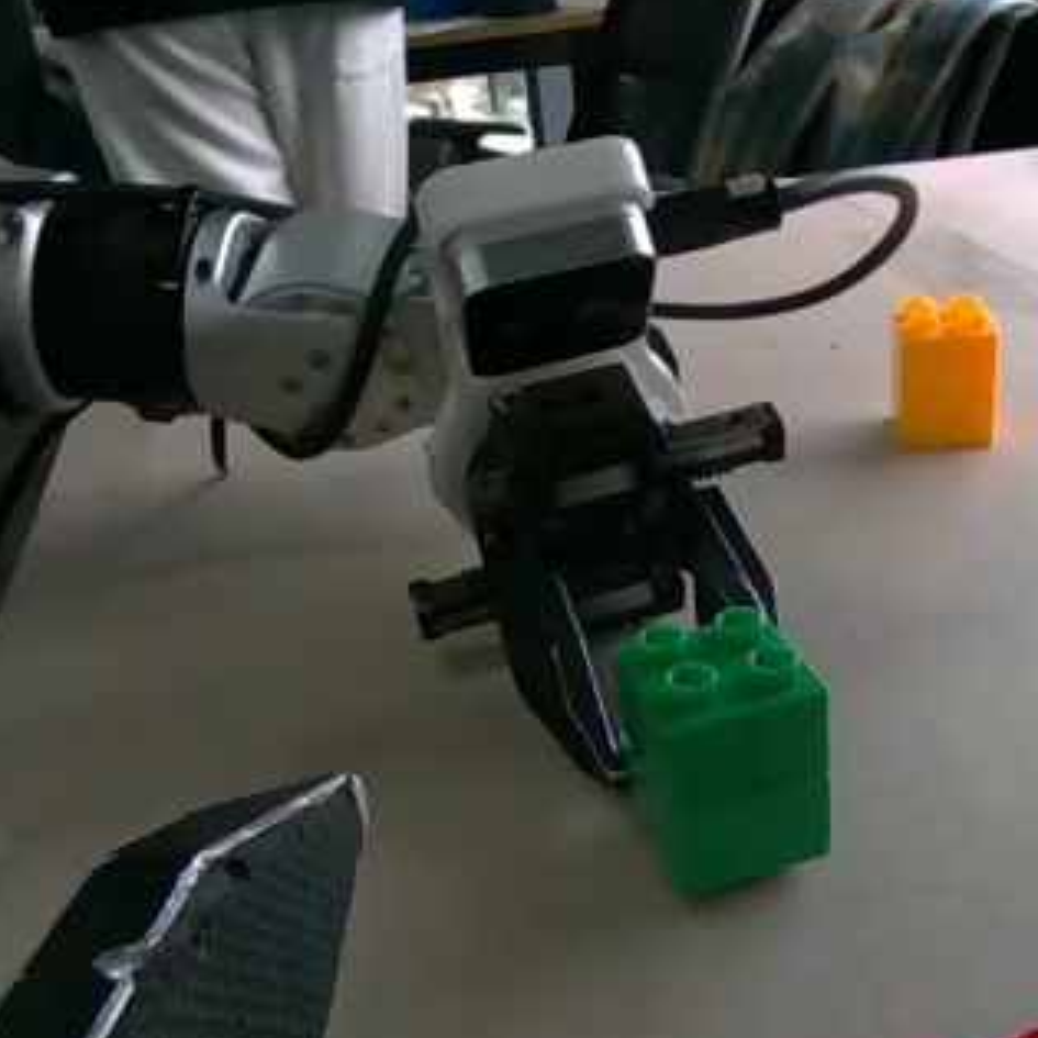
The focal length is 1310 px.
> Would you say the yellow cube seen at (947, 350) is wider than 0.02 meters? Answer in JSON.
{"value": true}
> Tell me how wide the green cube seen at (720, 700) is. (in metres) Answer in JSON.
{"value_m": 0.036}
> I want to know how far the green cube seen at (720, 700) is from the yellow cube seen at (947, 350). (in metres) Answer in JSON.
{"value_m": 0.217}
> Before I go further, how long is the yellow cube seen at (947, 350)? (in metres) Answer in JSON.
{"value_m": 0.045}
